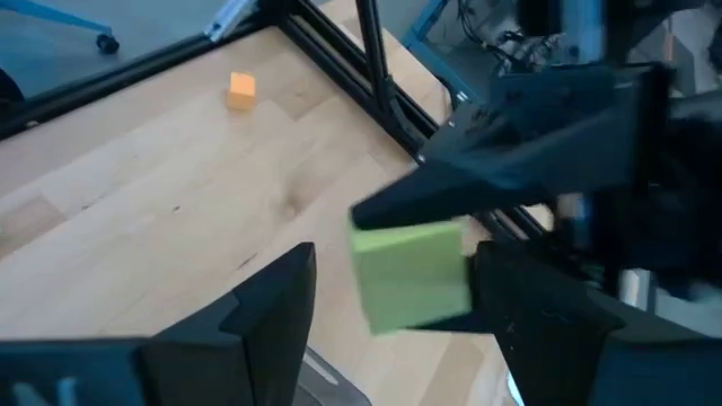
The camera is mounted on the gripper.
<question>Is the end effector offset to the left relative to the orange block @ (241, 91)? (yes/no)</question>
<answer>no</answer>
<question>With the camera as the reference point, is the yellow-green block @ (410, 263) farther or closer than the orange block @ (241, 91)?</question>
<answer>closer</answer>
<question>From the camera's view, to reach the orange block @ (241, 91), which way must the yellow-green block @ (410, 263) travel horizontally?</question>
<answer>left</answer>
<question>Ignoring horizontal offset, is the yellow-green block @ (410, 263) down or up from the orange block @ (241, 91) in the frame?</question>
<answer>down</answer>
